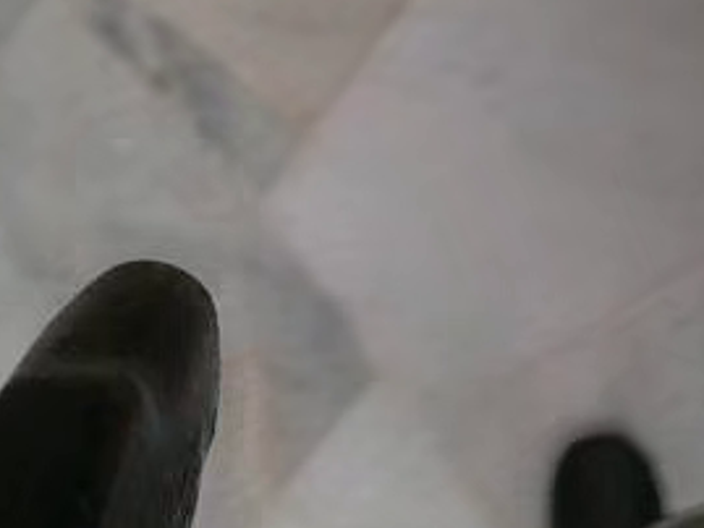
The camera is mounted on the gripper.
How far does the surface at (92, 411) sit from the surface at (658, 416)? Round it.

around 59 cm

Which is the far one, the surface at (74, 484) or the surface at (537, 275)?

the surface at (537, 275)

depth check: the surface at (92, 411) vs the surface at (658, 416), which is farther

the surface at (658, 416)

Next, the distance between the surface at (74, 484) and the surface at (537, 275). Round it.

around 58 cm

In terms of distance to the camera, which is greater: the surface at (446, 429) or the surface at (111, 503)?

the surface at (446, 429)

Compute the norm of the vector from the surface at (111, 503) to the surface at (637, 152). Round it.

around 60 cm

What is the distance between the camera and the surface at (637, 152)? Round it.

around 63 cm

